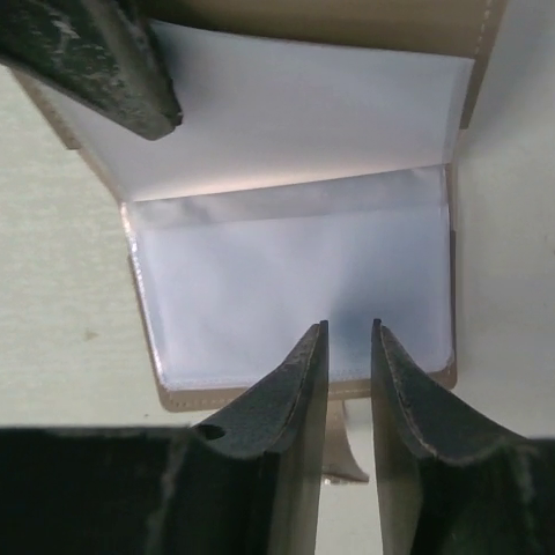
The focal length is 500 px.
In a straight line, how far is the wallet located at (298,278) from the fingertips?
approximately 23 mm
